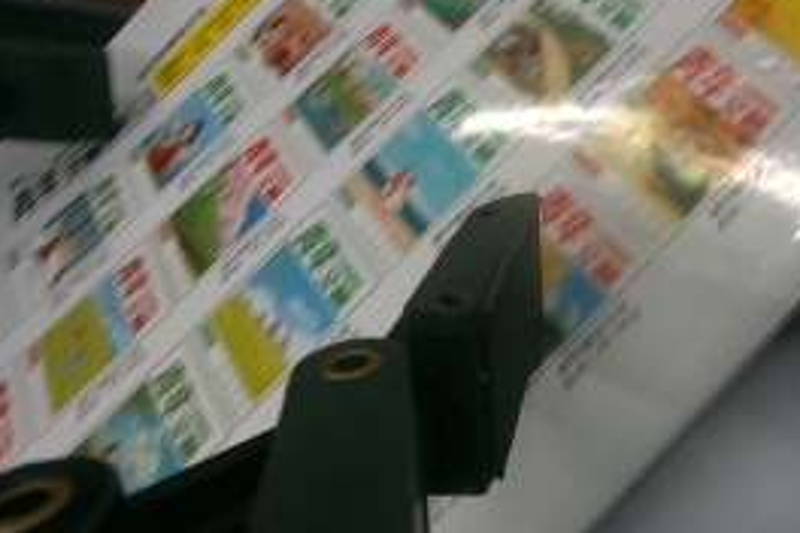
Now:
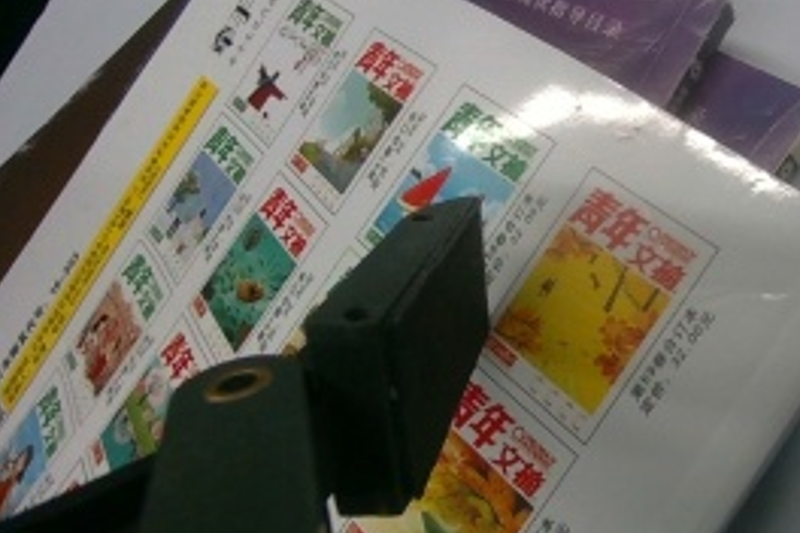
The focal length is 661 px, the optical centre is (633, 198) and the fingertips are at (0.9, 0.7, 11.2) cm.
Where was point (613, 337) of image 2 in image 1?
out of view
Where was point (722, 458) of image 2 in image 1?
out of view
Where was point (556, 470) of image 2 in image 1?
[780, 116]
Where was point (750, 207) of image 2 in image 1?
out of view
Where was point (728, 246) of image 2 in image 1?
out of view
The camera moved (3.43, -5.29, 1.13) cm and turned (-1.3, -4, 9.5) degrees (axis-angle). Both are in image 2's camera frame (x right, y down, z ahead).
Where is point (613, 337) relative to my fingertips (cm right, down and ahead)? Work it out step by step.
Match in image 1: out of view, so can't triangulate
Depth ~ 9.2 cm
Right of the camera = (x - centre x) * depth / focal length = (613 - 633) * 9.2 / 661 = -0.3 cm
Down from the camera = (y - centre y) * depth / focal length = (337 - 198) * 9.2 / 661 = 1.9 cm
From the fingertips = (right, down, depth) - fingertips = (-0.3, 1.9, 9.2) - (0.9, 0.7, 11.2) = (-1.2, 1.2, -2.0) cm
Between the fingers? yes
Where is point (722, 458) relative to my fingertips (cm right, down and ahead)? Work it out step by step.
Match in image 1: out of view, so can't triangulate
Depth ~ 8.3 cm
Right of the camera = (x - centre x) * depth / focal length = (722 - 633) * 8.3 / 661 = 1.1 cm
Down from the camera = (y - centre y) * depth / focal length = (458 - 198) * 8.3 / 661 = 3.3 cm
From the fingertips = (right, down, depth) - fingertips = (1.1, 3.3, 8.3) - (0.9, 0.7, 11.2) = (0.2, 2.6, -2.9) cm
Between the fingers? maybe
